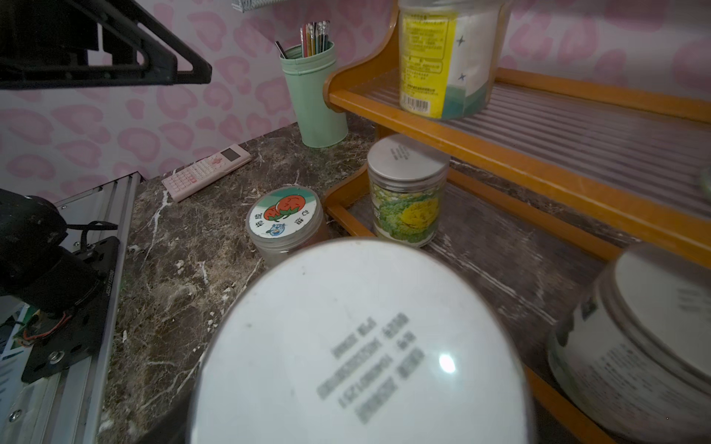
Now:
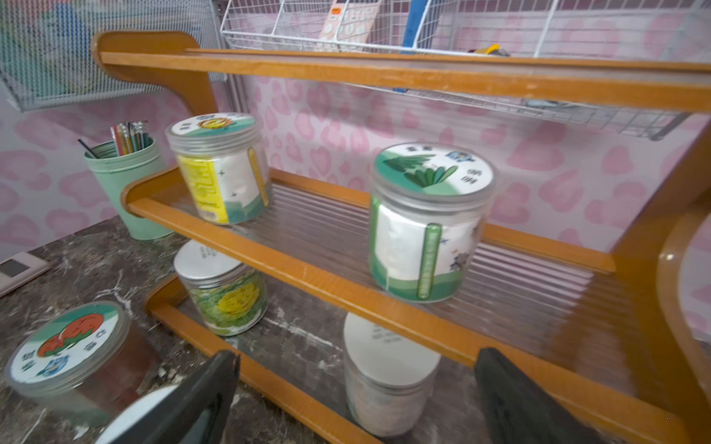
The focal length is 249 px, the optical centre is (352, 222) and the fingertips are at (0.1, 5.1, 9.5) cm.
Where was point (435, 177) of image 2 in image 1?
out of view
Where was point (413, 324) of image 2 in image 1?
out of view
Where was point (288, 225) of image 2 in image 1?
[521, 127]
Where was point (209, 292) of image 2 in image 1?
[399, 197]
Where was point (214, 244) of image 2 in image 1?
[432, 137]
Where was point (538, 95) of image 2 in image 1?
out of view
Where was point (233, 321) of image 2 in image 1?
[408, 235]
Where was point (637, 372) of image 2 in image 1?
out of view
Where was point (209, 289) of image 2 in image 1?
[399, 193]
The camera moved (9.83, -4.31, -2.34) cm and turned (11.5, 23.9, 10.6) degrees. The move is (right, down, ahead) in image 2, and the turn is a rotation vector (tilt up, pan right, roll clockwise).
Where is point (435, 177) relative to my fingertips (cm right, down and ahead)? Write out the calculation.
Match in image 1: out of view, so can't triangulate
Estimated depth ≈ 15.8 cm
Right of the camera ≈ 5.2 cm
Down from the camera ≈ -2.7 cm
Offset = (right, down, depth) - fingertips = (5.2, -2.7, 15.8) - (0.1, 5.1, 9.5) = (5.1, -7.8, 6.3) cm
Would the fingertips close on that exact spot? no
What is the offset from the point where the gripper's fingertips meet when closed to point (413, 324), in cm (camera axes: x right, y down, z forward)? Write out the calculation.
Match in image 1: out of view, so can't triangulate
Estimated depth ≈ 17.2 cm
Right of the camera ≈ 4.2 cm
Down from the camera ≈ 6.6 cm
Offset = (right, down, depth) - fingertips = (4.2, 6.6, 17.2) - (0.1, 5.1, 9.5) = (4.1, 1.5, 7.7) cm
Would the fingertips close on that exact spot? no
